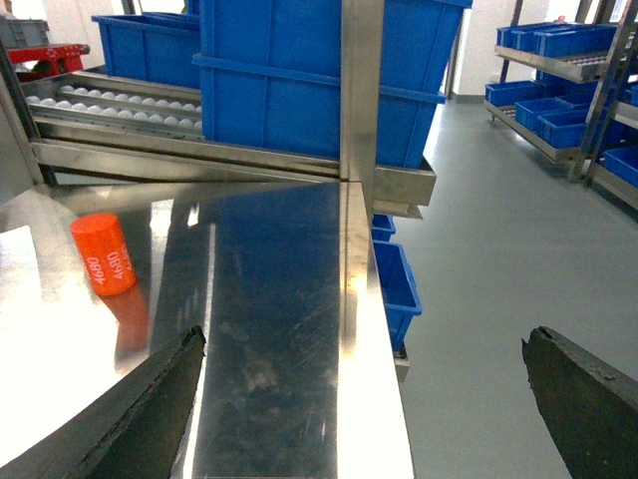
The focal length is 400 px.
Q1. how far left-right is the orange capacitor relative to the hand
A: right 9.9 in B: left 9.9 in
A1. B

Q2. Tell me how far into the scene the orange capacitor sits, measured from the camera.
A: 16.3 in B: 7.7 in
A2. A

